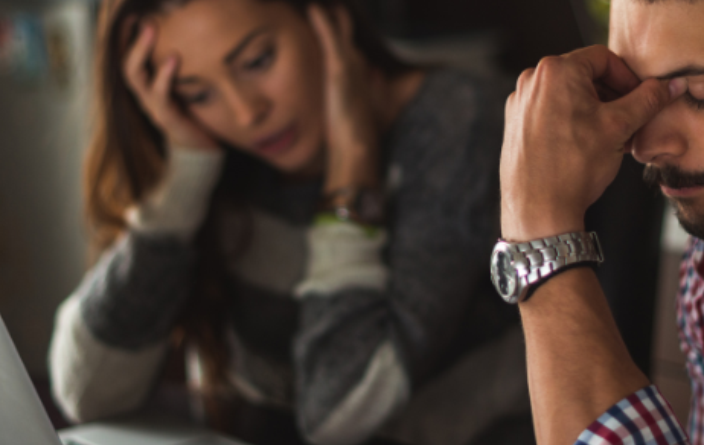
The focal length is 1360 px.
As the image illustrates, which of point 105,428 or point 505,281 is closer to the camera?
point 505,281

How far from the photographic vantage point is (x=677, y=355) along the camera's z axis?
7.24 feet

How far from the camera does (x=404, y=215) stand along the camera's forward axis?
153 centimetres

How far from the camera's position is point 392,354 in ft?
4.69

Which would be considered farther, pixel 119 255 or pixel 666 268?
pixel 666 268

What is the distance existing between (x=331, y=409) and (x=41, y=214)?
5.82 feet

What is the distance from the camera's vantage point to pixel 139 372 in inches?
60.8

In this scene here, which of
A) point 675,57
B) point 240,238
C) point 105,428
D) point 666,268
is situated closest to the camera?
point 675,57

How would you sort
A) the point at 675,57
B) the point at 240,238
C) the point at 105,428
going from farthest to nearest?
the point at 240,238 > the point at 105,428 > the point at 675,57

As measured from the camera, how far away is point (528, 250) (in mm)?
973

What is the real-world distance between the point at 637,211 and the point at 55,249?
1.85 meters

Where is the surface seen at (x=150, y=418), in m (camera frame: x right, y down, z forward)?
(-0.22, 0.21, 1.47)

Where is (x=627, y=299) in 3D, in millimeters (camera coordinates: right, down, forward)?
(280, 78, 1374)

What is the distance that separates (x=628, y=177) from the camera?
4.49 feet

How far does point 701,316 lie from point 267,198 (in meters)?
0.68

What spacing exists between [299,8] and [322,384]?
51cm

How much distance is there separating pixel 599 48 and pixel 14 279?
2286 mm

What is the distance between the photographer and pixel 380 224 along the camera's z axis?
1536 mm

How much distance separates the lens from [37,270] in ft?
9.94

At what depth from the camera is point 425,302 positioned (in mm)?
1447

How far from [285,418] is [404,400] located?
0.14m

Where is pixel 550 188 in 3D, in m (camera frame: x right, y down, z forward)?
(0.15, -0.03, 0.99)
